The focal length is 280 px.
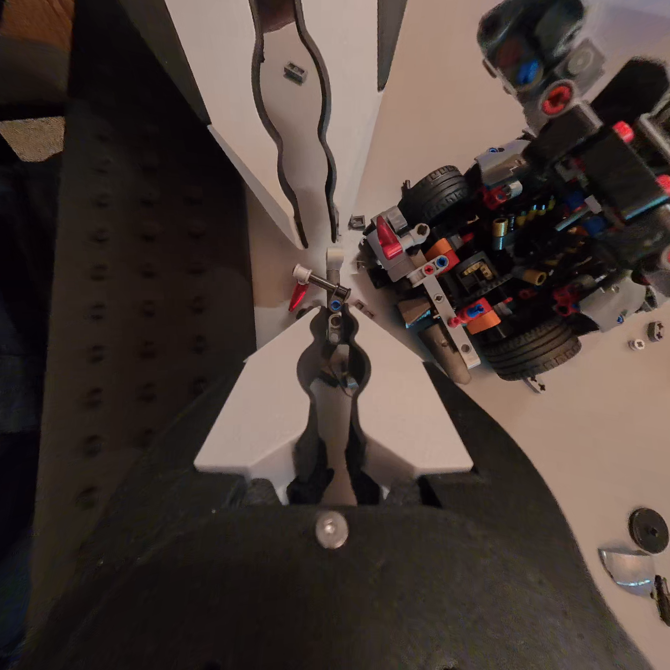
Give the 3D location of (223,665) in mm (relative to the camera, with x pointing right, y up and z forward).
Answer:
(-15, -43, 37)

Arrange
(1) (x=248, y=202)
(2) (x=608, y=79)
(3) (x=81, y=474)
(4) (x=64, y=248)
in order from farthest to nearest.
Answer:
(2) (x=608, y=79) → (1) (x=248, y=202) → (4) (x=64, y=248) → (3) (x=81, y=474)

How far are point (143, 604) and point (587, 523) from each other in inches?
9.03

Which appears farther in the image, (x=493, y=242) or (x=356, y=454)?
(x=493, y=242)

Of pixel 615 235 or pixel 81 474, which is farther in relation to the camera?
pixel 81 474

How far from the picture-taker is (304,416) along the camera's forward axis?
0.245 ft

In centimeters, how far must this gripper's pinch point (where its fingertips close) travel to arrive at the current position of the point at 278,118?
15.7

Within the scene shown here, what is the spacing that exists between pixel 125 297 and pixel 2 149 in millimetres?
418

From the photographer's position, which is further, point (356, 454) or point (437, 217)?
point (437, 217)

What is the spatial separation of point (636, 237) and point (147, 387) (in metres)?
0.18

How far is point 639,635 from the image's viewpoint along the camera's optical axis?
0.16 metres

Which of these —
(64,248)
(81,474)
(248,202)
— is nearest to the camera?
(81,474)

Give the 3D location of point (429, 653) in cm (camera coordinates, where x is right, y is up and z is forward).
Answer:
(1.3, -4.2, 3.7)

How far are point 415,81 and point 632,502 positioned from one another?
0.33 meters

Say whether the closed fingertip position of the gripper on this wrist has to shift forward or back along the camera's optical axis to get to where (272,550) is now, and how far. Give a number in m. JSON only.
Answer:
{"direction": "back", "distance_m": 0.106}

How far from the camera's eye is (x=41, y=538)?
12.0cm

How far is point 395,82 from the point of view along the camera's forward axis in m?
0.23

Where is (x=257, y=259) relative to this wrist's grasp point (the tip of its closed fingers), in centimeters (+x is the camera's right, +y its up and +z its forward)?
(-5.0, 3.3, 2.7)

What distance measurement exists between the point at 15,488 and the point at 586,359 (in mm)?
373

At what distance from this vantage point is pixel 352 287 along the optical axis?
0.18 meters

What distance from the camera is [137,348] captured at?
14.0 cm

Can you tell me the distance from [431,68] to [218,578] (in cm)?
33.4

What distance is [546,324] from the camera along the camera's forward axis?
0.14m

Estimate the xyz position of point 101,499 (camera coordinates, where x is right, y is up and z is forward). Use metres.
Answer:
(-0.104, -0.073, 0.125)

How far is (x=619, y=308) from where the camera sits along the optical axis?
0.463ft

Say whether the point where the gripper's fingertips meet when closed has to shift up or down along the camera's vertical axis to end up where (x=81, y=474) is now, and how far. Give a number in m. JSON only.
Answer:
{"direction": "down", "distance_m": 0.078}

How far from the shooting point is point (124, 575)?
1.72 inches
